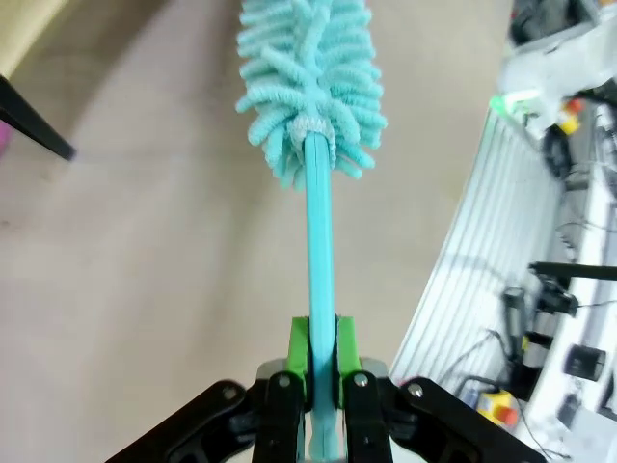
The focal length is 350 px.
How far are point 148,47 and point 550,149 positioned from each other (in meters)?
0.910

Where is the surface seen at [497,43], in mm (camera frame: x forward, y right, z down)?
(469, 309, -327)

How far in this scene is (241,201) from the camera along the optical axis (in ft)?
1.020

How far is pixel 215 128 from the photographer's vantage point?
29.8cm

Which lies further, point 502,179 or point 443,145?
point 502,179

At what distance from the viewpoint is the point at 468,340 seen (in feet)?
2.080

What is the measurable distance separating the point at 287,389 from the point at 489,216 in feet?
2.200

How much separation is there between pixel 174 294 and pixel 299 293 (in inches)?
4.64

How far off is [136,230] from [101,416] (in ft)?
0.597

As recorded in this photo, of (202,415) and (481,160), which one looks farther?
(481,160)

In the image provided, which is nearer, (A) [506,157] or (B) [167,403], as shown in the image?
(B) [167,403]

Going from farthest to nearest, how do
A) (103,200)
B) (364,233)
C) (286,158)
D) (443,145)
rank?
(443,145)
(364,233)
(103,200)
(286,158)

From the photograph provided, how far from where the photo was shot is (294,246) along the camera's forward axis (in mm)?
333

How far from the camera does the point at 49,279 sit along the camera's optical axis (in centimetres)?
24.0

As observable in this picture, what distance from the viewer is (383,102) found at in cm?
37.2

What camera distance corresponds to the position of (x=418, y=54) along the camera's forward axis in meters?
0.394

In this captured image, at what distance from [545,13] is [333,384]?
330.6cm

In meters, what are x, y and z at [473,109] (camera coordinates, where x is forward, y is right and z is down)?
(0.436, 0.224, -0.180)

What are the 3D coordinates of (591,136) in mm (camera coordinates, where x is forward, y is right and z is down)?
(780, 829, -303)

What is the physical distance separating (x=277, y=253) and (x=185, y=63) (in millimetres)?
201

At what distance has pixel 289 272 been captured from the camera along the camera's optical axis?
0.332 metres

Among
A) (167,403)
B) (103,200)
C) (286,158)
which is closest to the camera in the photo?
(286,158)

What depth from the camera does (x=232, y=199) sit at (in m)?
0.308
